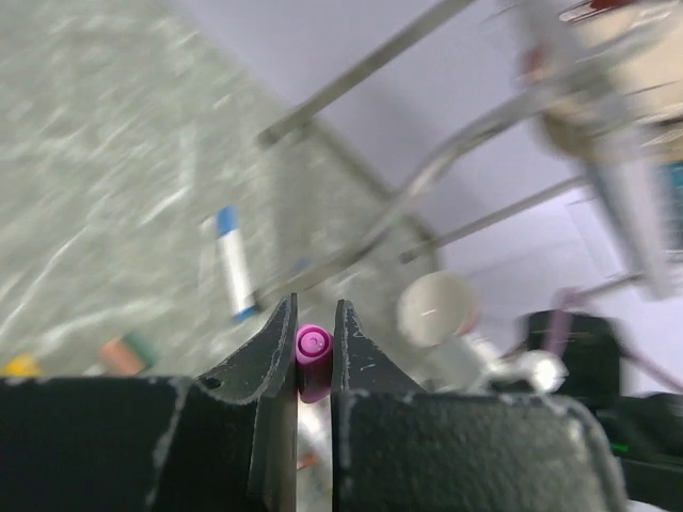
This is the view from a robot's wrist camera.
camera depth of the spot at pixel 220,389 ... 3 inches
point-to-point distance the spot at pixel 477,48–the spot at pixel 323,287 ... 17 inches
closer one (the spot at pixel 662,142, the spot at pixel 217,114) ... the spot at pixel 662,142
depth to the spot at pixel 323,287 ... 22 inches
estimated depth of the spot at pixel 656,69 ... 14 inches
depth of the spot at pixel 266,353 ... 4 inches
